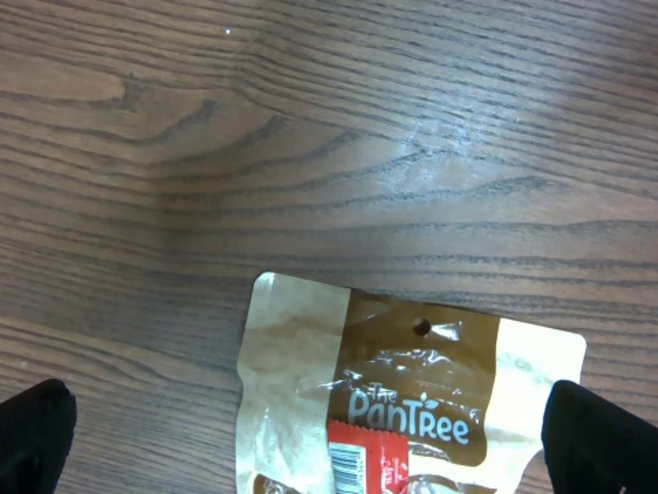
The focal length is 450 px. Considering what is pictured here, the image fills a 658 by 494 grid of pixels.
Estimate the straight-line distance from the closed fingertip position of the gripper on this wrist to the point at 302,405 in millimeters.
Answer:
105

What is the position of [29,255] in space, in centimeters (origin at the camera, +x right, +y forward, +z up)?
(-14.1, 20.0, -0.4)

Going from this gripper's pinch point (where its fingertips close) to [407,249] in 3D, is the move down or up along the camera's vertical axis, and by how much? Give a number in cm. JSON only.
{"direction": "up", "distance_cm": 3.3}

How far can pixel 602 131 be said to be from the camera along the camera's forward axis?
0.19 meters

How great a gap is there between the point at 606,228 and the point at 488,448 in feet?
0.35

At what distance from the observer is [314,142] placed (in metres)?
0.19

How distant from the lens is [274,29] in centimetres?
18.2

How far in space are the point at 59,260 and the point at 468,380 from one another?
194mm

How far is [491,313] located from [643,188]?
83 mm

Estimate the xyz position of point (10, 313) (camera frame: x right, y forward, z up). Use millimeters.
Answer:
(-155, 206, -32)

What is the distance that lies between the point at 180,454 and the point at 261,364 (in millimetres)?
76

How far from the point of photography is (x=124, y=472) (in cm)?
22.5

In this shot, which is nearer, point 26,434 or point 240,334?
point 26,434

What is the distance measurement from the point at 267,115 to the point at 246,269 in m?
0.07

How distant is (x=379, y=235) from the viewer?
0.657 ft

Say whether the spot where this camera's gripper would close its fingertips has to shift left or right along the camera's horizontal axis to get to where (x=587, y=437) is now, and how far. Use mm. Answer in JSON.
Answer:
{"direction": "right", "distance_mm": 50}

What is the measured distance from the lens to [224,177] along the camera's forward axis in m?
0.19

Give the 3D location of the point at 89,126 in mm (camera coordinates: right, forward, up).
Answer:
(-105, 188, 53)

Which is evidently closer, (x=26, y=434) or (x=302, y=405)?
(x=26, y=434)

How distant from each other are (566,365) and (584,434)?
0.15m

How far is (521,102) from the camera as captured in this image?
18.9cm

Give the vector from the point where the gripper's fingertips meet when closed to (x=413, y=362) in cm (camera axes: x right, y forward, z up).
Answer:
(4.3, 10.2, -1.7)

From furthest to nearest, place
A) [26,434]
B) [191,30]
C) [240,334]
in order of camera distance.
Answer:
[240,334], [191,30], [26,434]

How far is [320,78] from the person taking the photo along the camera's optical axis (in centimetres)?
18.6

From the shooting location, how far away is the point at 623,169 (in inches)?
7.70

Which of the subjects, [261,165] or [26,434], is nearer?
[26,434]

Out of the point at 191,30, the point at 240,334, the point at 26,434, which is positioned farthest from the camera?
the point at 240,334
